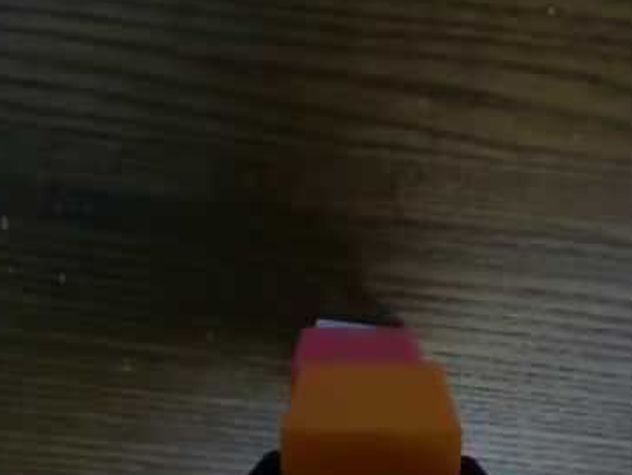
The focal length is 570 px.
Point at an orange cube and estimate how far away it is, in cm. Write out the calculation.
Location: (369, 429)
Endpoints: (283, 472), (458, 472)
Span in the image = 458 - 283 = 175 px
Actual span ~ 2.6 cm
Depth = focal length * actual span / span in the image = 570 * 2.6 / 175 = 8.5 cm
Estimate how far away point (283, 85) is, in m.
0.15
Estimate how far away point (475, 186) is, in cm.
15.2
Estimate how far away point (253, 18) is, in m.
0.14
